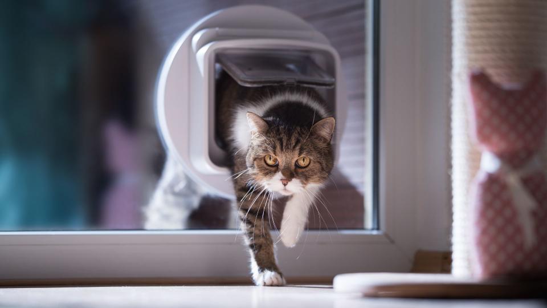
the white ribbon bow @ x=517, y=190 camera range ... 3.2 feet
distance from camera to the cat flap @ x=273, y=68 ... 4.3 feet
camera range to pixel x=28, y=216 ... 4.5 feet
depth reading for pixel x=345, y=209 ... 4.7 feet
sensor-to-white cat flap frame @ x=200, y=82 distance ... 4.2 feet
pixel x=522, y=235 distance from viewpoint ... 3.2 feet
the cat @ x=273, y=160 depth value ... 4.2 feet
